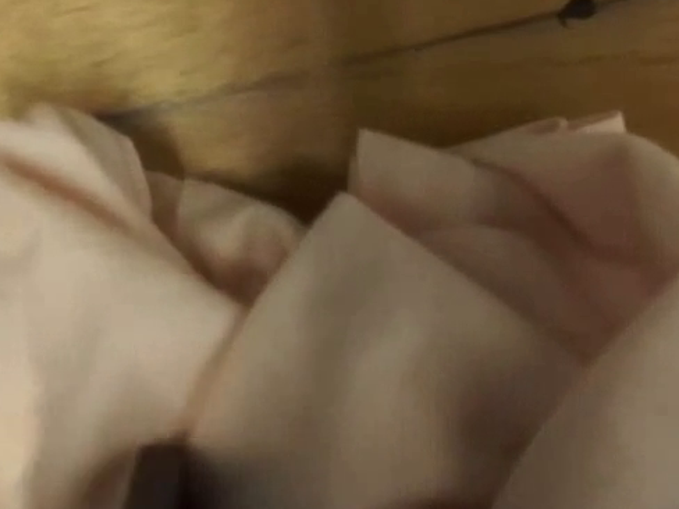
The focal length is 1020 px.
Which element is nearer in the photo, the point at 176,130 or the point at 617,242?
the point at 617,242

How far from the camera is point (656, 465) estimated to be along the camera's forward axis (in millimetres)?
143

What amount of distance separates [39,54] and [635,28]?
4.18 inches

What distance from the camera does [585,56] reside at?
18.5 cm

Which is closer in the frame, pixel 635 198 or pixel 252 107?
pixel 635 198

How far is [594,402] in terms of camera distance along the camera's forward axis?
0.145 metres

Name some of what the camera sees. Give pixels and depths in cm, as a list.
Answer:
- crumpled pale-pink cloth (377, 394): 15.5 cm

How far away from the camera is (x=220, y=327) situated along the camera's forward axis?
16.1 centimetres

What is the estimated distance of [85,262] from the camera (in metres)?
0.163

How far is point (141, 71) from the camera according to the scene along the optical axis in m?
0.189

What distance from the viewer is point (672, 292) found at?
0.493 feet

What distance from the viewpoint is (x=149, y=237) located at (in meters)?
0.170

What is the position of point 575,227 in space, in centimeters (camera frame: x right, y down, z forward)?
(3.8, -0.4, 17.1)

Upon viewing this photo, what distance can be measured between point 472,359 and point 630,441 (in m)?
0.027

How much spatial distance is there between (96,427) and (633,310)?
8.6 cm

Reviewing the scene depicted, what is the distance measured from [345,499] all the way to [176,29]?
9.1cm

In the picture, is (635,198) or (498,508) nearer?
(498,508)

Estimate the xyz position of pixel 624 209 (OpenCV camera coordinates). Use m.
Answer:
(0.045, -0.007, 0.165)
